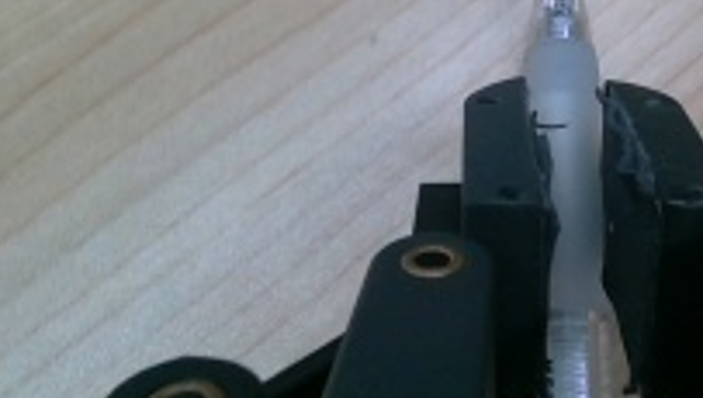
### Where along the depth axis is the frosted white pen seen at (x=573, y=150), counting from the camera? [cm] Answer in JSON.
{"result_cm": 9.1}

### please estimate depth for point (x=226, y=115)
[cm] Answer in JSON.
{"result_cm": 12.2}

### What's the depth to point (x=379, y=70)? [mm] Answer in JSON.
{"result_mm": 121}

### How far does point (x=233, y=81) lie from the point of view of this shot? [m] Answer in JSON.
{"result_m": 0.124}

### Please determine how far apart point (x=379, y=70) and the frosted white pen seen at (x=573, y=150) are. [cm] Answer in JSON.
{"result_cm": 4.0}

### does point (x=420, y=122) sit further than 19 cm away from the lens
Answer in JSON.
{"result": false}

